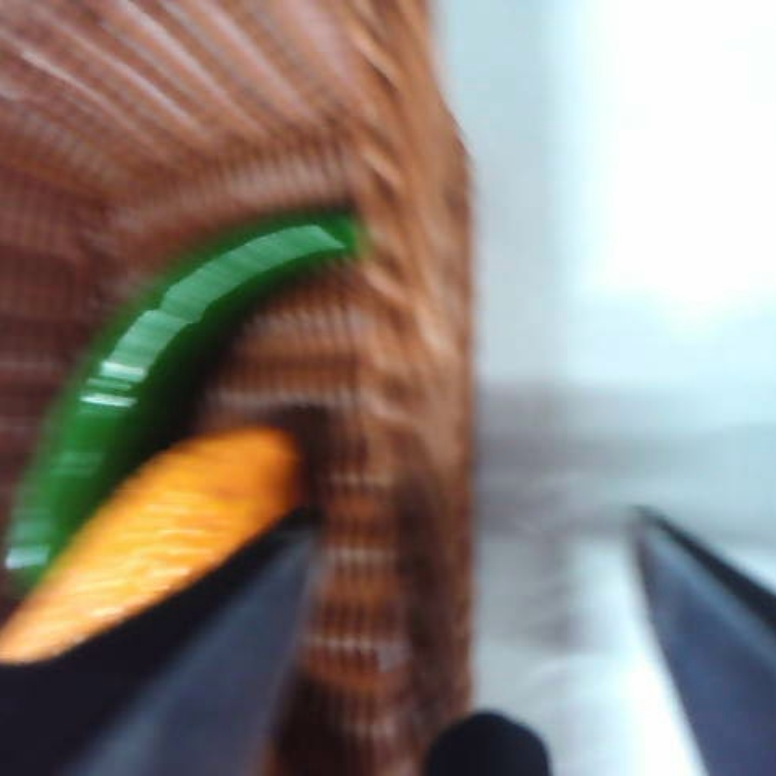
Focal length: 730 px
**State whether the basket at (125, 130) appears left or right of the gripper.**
Left.

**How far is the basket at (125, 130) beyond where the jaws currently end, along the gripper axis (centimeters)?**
12.3 cm.

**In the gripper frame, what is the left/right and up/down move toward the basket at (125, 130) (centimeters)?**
Left 10.8 cm, then up 6.4 cm.

